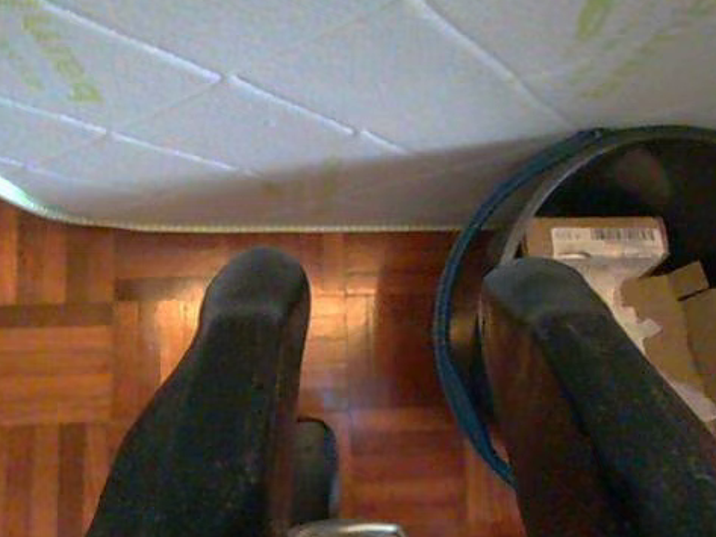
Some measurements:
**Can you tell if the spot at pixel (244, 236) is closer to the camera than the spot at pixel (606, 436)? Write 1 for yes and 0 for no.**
0

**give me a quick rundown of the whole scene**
Two dark gripper fingers reach in from the bottom over a reddish-brown wood floor. A pale quilted surface with faint green printing fills the top, and on the right there's a round dark container with cardboard packaging in it.

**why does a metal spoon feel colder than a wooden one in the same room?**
Metal conducts heat away from your hand faster than wood does, even though both are at the same temperature.

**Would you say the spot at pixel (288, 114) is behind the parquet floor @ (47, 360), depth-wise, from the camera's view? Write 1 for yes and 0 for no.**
0

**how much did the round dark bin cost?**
Can't tell, a photo doesn't show what the bin cost.

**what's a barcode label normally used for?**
It lets a scanner identify and track an item.

